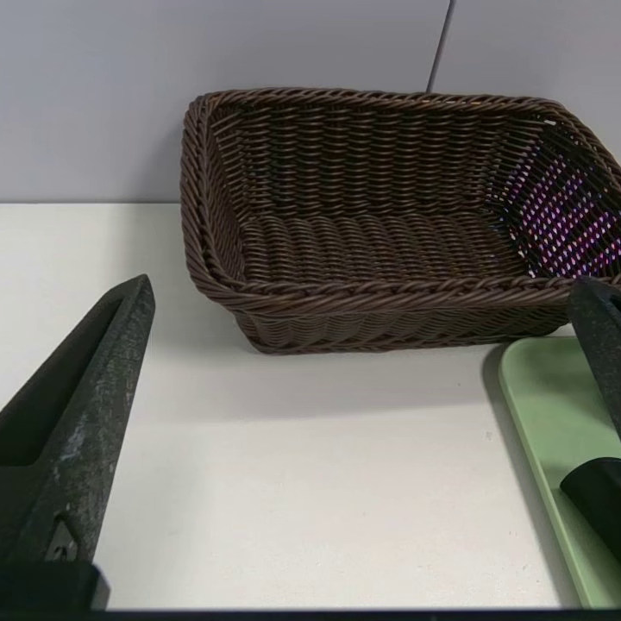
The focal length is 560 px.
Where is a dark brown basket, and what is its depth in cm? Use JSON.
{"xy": [420, 297], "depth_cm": 29.7}
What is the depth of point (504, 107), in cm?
42.3
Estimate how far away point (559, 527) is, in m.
0.31
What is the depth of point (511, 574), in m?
0.30
